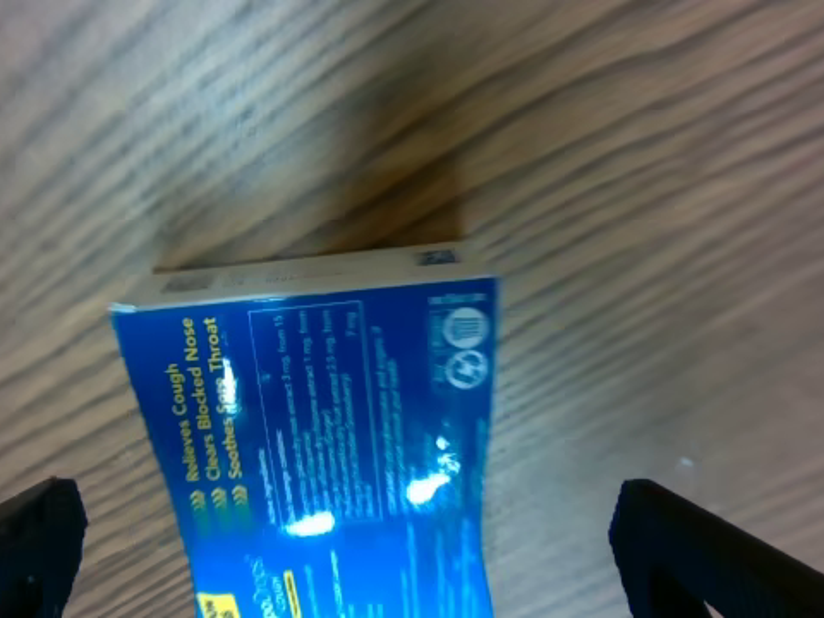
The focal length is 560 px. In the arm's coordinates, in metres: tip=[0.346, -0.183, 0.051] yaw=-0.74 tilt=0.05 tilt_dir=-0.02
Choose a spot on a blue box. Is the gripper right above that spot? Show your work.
Blue box: pixel (308, 361)
Spot straight below the gripper: (335, 412)
Error right in the picture: about -0.007 m
Error up in the picture: about 0.012 m
Picture right, in the arm's axes = (cos(yaw), sin(yaw)) = (cos(-0.74), sin(-0.74)) = (0.738, -0.674)
Picture up, in the arm's axes = (-sin(yaw), cos(yaw)) = (0.674, 0.738)
Move = error right * picture right + error up * picture up = -0.007 * (0.738, -0.674) + 0.012 * (0.674, 0.738) = (0.003, 0.014) m
Target = tip + move = (0.346, -0.183) + (0.003, 0.014) = (0.349, -0.169) m
Length of the move = sqrt(0.003^2 + 0.014^2) = 0.014 m
Lined up (within 0.02 m)? 0.014 < 0.02, so yes
